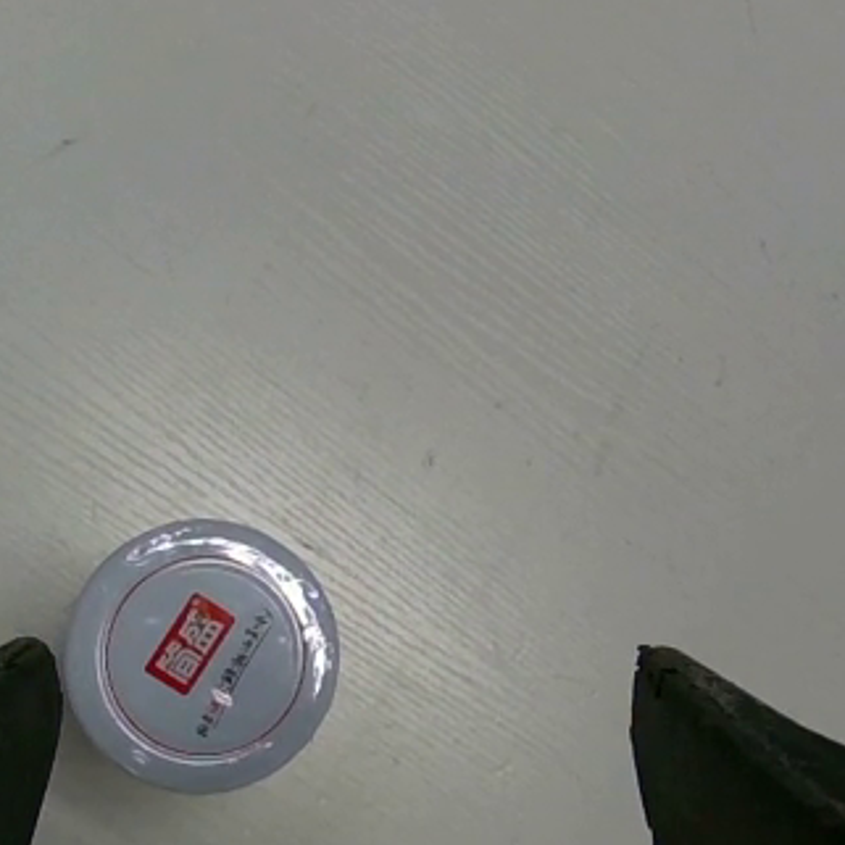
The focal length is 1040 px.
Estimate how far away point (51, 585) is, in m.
0.310
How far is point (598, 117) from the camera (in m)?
0.381
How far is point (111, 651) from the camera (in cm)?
22.2
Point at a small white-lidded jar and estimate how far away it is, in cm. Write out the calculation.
Location: (201, 654)
Edge pixels: (67, 656), (338, 656)
Span in pixels = 338 - 67 = 271 px
Actual span ≈ 5.9 cm
Depth = focal length · actual span / span in pixels = 1040 · 5.9 / 271 = 22.6 cm
